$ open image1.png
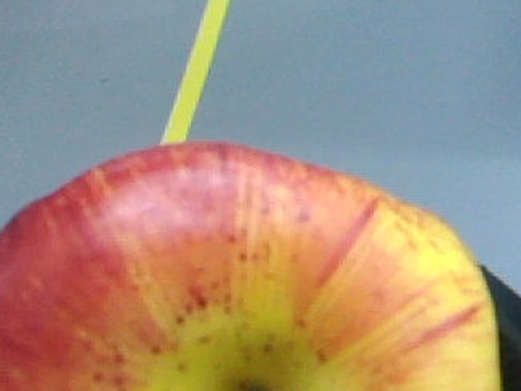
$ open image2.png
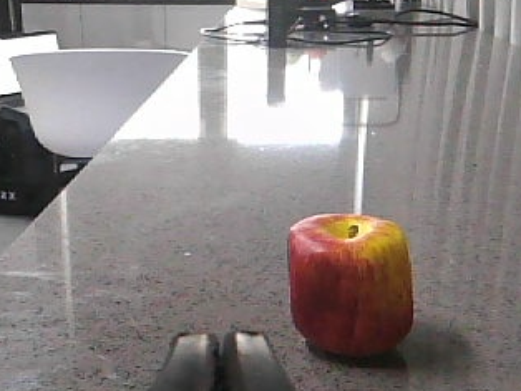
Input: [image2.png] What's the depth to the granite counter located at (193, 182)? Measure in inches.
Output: Looks like 27.9 inches.
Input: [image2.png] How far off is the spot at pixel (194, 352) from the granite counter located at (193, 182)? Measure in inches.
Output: About 23.5 inches, straight-line.
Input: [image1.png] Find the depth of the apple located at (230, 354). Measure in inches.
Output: Depth: 3.6 inches.
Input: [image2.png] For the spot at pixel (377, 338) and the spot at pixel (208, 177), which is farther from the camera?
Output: That would be the spot at pixel (208, 177).
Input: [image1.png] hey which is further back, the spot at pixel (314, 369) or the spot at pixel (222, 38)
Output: Farther: the spot at pixel (222, 38)
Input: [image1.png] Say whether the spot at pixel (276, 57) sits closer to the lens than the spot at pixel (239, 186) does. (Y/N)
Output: N
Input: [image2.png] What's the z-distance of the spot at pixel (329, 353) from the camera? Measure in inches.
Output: Roughly 16.2 inches.
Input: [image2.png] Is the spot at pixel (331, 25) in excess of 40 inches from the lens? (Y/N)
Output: Y
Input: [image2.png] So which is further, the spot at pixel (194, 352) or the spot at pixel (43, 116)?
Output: The spot at pixel (43, 116) is further away.
